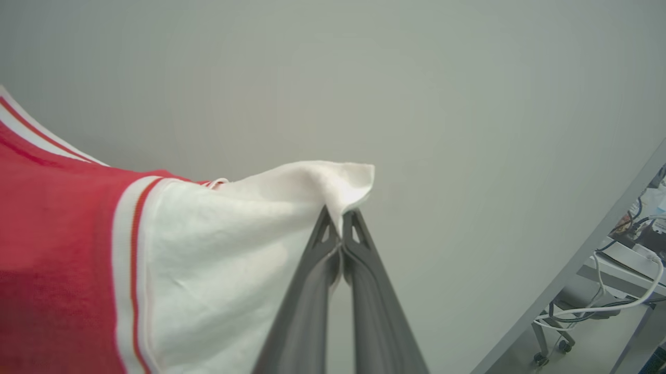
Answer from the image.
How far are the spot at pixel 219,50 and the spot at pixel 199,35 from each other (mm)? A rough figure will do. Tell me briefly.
That's roughly 27 mm.
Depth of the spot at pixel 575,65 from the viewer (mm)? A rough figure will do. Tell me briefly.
It's about 261 mm away.
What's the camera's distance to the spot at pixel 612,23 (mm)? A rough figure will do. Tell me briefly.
Looks like 239 mm.
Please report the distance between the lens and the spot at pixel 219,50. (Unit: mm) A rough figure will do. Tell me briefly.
Roughly 277 mm from the viewpoint.
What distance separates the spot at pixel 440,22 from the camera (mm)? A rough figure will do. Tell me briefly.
Around 257 mm.
